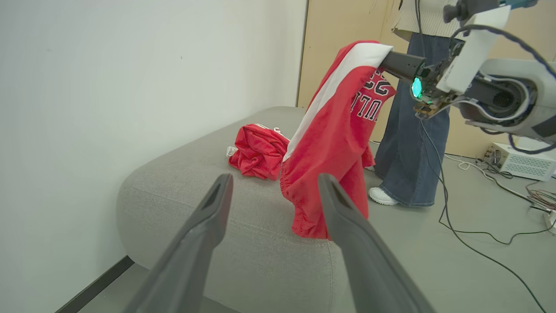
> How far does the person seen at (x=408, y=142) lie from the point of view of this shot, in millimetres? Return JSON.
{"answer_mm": 852}
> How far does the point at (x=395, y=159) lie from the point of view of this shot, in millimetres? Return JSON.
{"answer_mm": 927}
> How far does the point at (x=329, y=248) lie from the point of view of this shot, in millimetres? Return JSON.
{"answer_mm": 384}
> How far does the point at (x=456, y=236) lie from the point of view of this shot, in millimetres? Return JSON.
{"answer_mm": 830}
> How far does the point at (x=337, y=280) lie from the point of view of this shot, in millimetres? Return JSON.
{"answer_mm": 392}
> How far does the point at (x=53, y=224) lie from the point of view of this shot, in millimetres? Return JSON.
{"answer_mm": 425}
